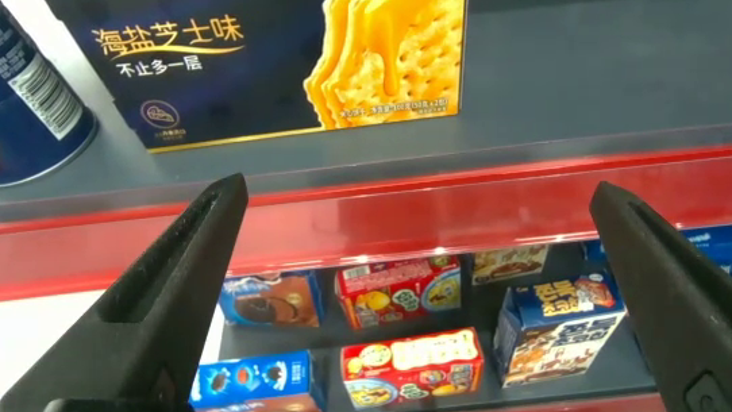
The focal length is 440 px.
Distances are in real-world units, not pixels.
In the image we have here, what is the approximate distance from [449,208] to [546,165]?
1.95 inches

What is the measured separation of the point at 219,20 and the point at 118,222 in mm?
104

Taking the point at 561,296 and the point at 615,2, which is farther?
the point at 561,296

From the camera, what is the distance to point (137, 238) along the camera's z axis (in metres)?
0.213

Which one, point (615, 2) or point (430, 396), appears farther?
point (430, 396)

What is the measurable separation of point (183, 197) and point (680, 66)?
270 mm

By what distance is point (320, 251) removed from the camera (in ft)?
0.716

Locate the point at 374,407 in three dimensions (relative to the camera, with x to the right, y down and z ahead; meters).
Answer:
(0.010, 0.228, 0.493)

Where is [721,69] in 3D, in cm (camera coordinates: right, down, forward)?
(19.2, -7.4, 23.1)

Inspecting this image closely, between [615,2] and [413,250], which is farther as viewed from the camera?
[615,2]

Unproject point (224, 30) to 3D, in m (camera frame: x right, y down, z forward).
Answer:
(-0.057, -0.072, 0.184)

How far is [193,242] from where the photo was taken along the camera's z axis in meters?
0.099

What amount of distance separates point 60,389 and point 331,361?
0.482 m

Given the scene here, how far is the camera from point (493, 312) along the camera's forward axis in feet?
1.808

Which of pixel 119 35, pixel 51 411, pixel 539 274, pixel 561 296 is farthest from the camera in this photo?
pixel 539 274

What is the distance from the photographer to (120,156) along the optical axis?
23.1cm

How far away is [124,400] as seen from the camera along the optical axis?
0.070 m

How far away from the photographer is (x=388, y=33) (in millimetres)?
188

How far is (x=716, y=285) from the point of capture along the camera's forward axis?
8.3cm

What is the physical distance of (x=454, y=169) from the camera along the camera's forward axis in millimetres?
208

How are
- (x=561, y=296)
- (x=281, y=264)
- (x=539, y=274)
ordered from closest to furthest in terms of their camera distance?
1. (x=281, y=264)
2. (x=561, y=296)
3. (x=539, y=274)

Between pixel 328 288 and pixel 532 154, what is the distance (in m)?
0.431

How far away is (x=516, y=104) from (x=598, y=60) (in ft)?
0.208
